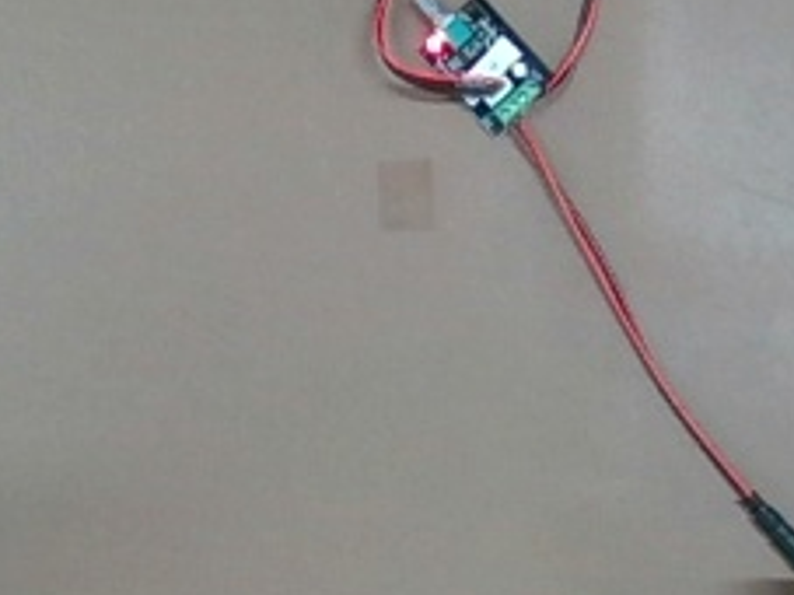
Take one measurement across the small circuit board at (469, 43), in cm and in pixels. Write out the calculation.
Physical span ~ 5.6 cm
Edge pixels: (438, 7), (527, 110)
Span in pixels = sqrt((527 - 438)**2 + (110 - 7)**2) = 136 px
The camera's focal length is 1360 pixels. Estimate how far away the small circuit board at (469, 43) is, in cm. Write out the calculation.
Depth = focal length * physical span / span in pixels = 1360 * 5.6 / 136 = 56.0 cm
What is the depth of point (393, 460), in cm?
59.8
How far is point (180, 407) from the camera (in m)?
0.593
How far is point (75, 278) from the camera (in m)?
0.585
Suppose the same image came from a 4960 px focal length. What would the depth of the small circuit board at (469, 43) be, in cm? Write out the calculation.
Depth = focal length * physical span / span in pixels = 4960 * 5.6 / 136 = 204.2 cm
